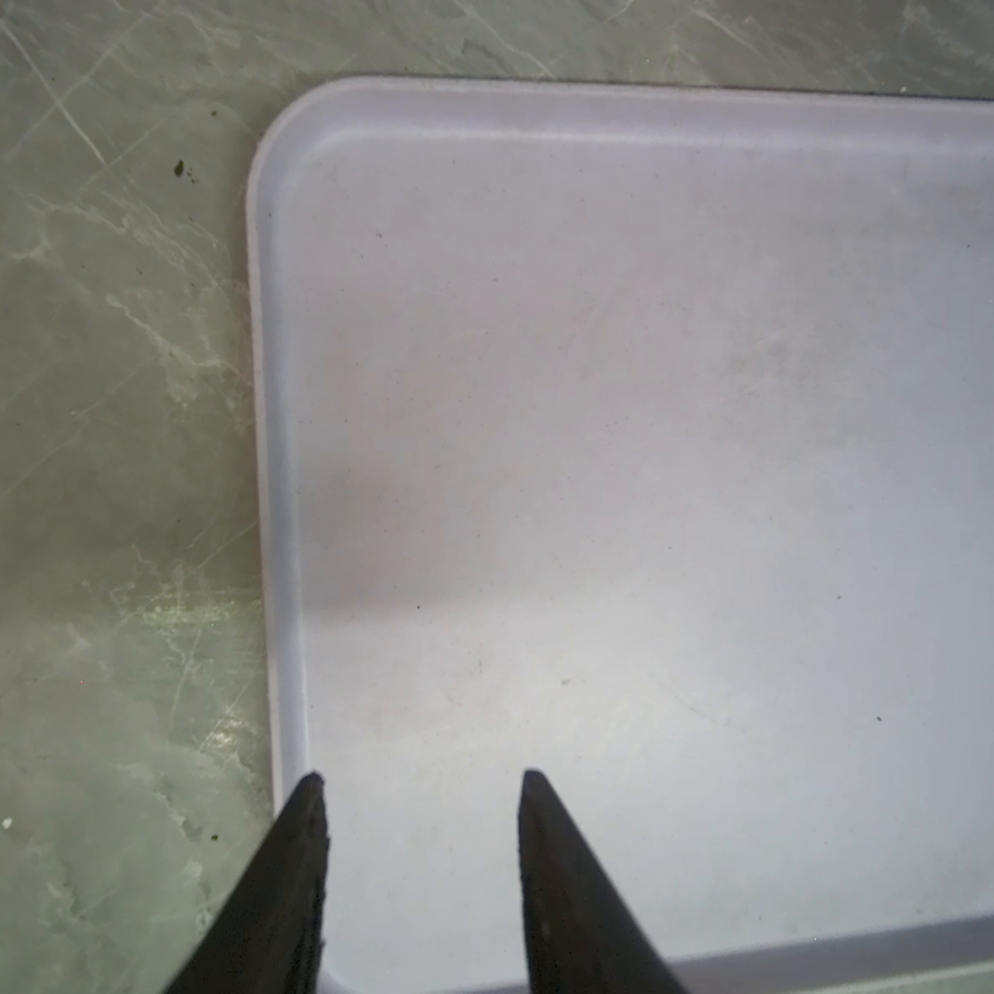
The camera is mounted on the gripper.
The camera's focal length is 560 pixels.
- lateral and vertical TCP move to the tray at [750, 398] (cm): right by 11, up by 3
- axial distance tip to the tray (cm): 11
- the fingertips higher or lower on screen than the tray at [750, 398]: lower
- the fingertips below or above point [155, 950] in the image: above
